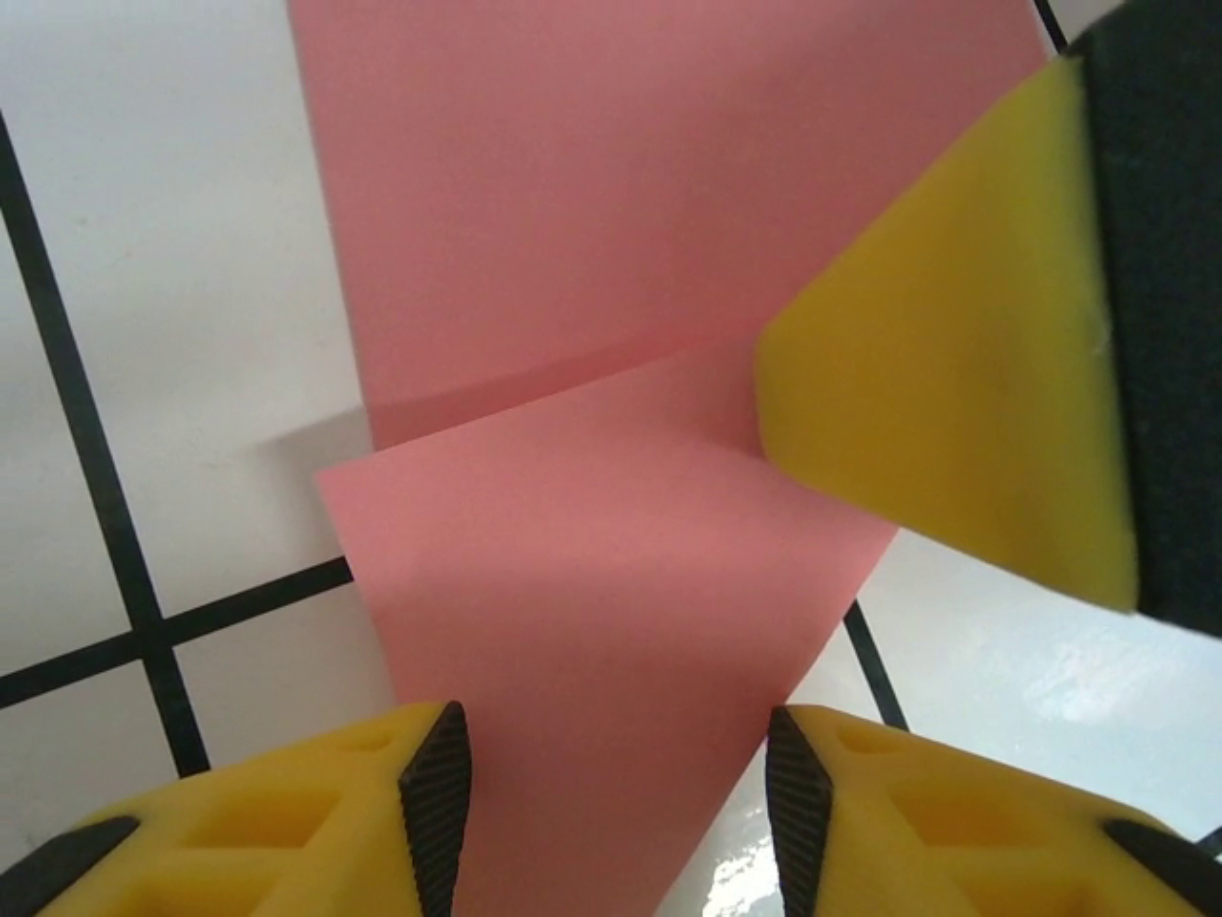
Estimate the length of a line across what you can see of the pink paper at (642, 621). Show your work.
Real size ≈ 6.7 cm
Opposite edges: (570, 392), (707, 823)
Apparent size = √((707 − 570)² + (823 − 392)²) = 452 px
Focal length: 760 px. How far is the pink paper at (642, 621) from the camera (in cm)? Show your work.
Distance from the camera = focal length × real size ÷ apparent size = 760 × 6.7 ÷ 452 = 11.3 cm
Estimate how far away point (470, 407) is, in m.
0.119
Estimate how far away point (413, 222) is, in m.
0.122
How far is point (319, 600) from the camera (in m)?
0.109
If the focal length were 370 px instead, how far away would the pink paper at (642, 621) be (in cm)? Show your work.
Distance from the camera = focal length × real size ÷ apparent size = 370 × 6.7 ÷ 452 = 5.5 cm
